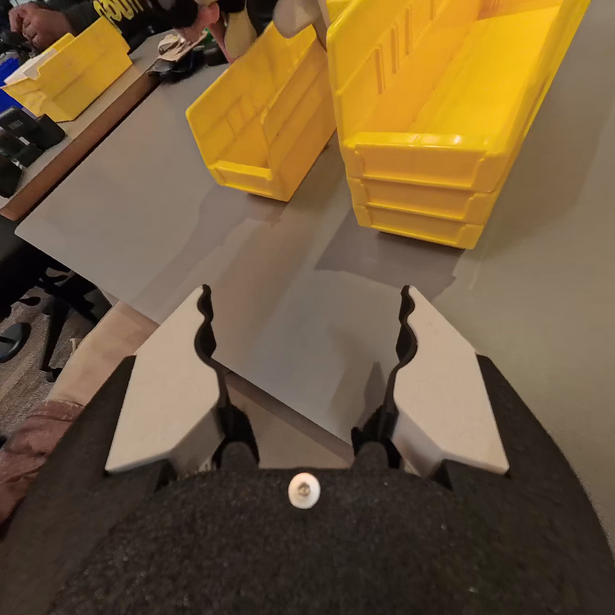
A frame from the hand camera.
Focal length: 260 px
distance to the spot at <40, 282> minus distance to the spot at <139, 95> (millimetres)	375
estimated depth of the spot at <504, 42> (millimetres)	257
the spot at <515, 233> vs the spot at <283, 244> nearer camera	spot at <515, 233>
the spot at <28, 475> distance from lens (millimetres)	276
